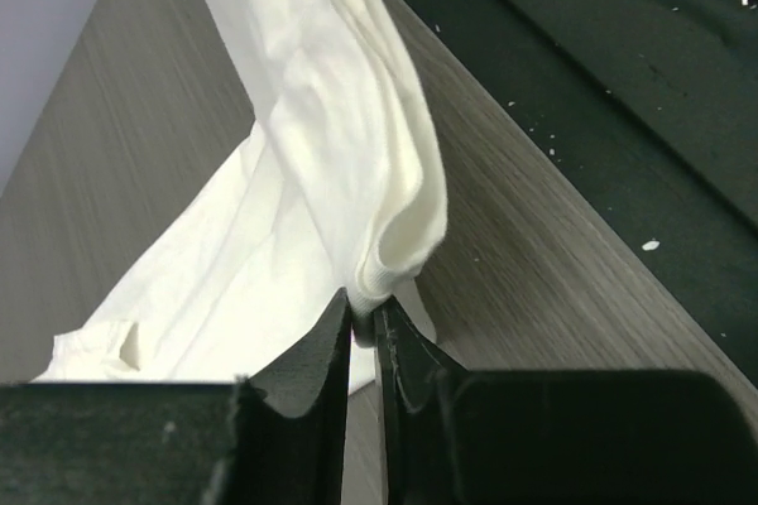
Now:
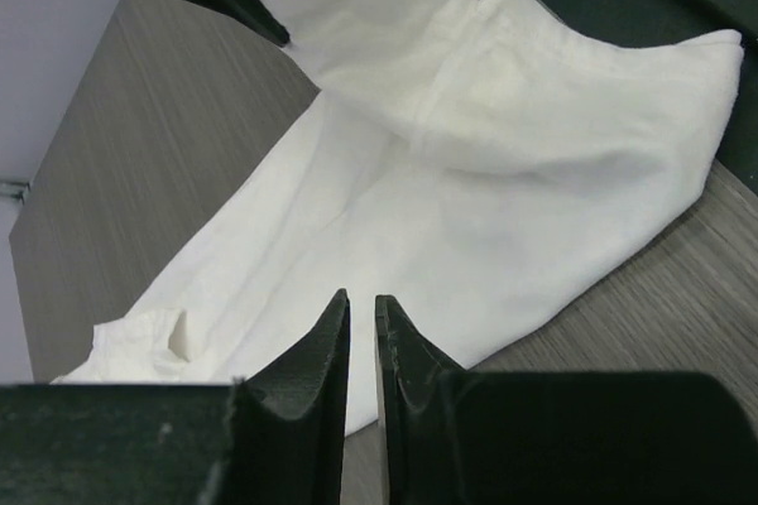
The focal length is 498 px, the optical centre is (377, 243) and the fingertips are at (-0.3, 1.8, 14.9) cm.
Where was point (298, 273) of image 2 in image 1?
[236, 289]
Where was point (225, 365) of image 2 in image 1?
[171, 373]
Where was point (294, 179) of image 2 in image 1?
[236, 199]
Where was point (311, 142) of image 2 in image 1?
[250, 164]
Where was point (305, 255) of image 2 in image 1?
[242, 273]
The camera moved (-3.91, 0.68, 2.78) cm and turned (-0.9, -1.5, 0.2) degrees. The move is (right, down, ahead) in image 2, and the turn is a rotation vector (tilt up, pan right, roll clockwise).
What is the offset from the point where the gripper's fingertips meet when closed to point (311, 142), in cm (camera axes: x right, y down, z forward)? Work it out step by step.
In image 1: (250, 164)
Lens distortion: small
Corrected for the turn = (250, 164) rotated by (0.9, 1.5, -0.2) degrees = (263, 157)
Parallax in x = 263 - 311 = -48 px
Pixels from centre = 263 - 377 = -114 px
Depth = (focal length × move right - pixels from centre × move ahead) / parallax = (498 × (-3.91) - (-114) × 2.78) / (-48) = (-1947.18 - (-316.92)) / (-48) = -1630.26 / (-48) = 34.0 cm
Right of the camera = (x - centre x) × depth / focal length = (311 - 377) × 34.0 / 498 = -4.5 cm
Down from the camera = (y - centre y) × depth / focal length = (142 - 243) × 34.0 / 498 = -6.9 cm
From the fingertips = (right, down, depth) - fingertips = (-4.5, -6.9, 34.0) - (-0.3, 1.8, 14.9) = (-4.2, -8.7, 19.1) cm
Between the fingers? no
